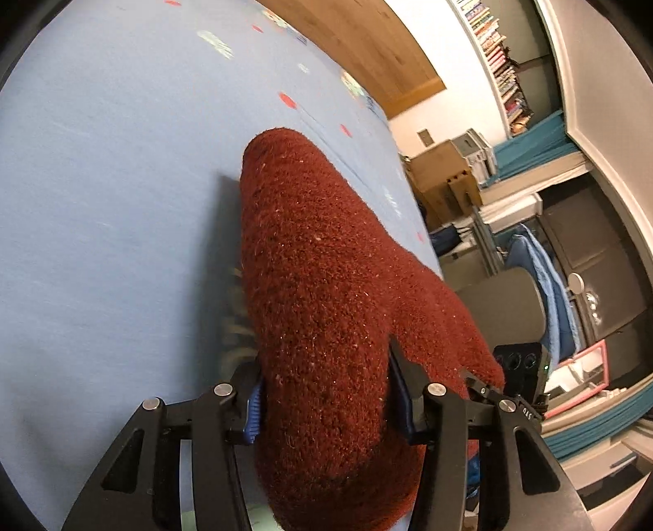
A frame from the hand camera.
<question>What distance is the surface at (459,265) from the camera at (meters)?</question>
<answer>~1.89 m</answer>
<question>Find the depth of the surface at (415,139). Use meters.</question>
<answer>~1.71 m</answer>
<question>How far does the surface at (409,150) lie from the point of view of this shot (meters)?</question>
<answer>~1.81 m</answer>
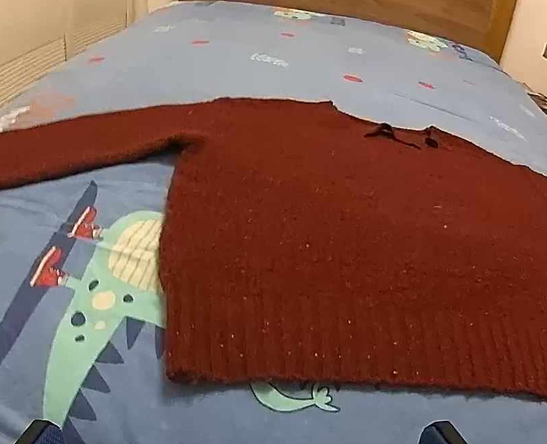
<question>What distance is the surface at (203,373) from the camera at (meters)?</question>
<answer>~0.24 m</answer>
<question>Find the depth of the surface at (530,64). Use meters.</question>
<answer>~1.78 m</answer>
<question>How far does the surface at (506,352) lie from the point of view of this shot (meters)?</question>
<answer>~0.29 m</answer>
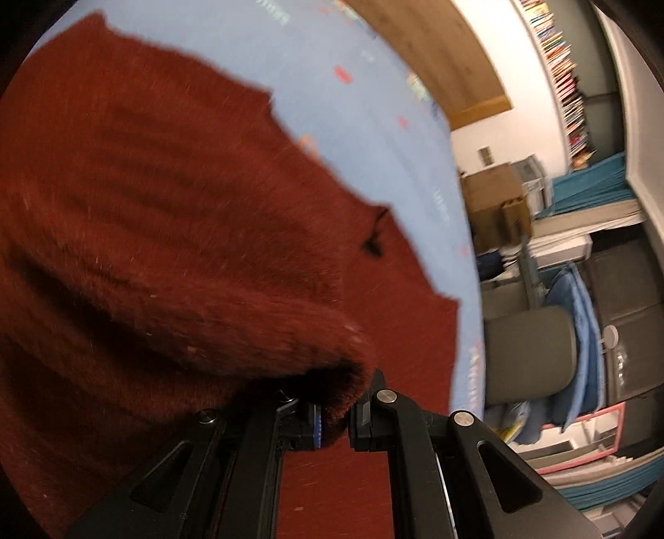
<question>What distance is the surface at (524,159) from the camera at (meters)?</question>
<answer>~1.38 m</answer>
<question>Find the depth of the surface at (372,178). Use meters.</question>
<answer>~0.34 m</answer>
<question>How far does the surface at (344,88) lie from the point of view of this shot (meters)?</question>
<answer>~0.37 m</answer>
